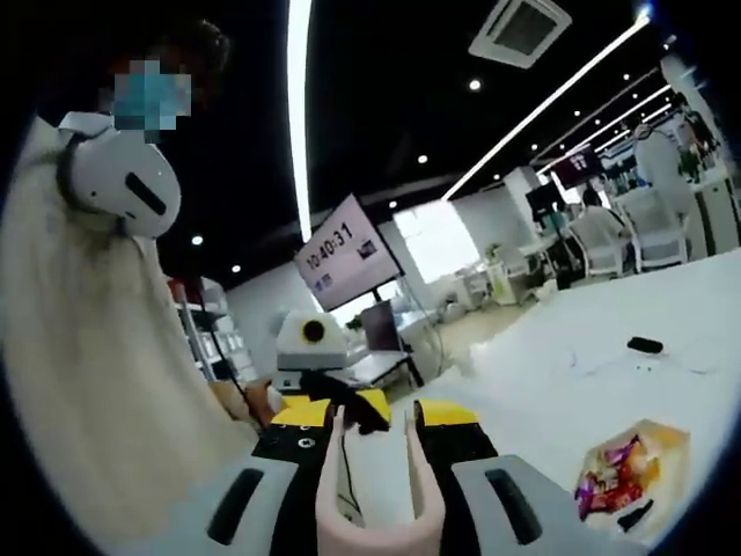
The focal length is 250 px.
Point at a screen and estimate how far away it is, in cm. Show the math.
Location: (345, 255)
Endpoints: (321, 226), (365, 292)
Size in pixels = √((365 - 321)² + (292 - 226)²) = 79 px
Actual size ≈ 34.3 cm
Distance = focal length × actual size / size in pixels = 250 × 34.3 / 79 = 108.5 cm
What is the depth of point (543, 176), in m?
4.985
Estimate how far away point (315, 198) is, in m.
3.579
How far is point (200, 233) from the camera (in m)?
2.744
